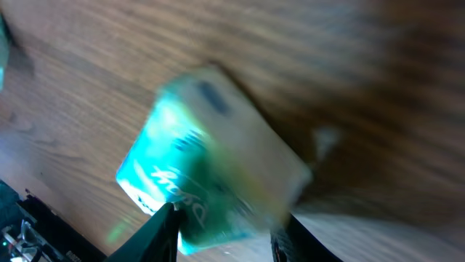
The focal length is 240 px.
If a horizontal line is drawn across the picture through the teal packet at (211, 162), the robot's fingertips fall below it.
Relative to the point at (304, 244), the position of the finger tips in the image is higher.
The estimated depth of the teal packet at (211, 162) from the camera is 0.075 meters.
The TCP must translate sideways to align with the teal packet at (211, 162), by 0.006 meters left.
